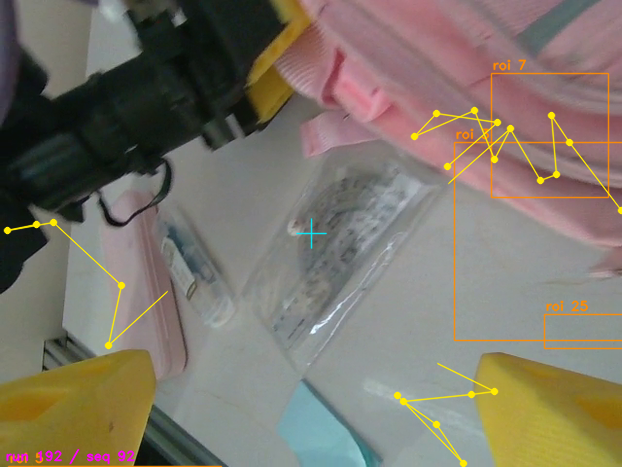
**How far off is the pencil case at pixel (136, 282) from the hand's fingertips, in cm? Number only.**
35.0

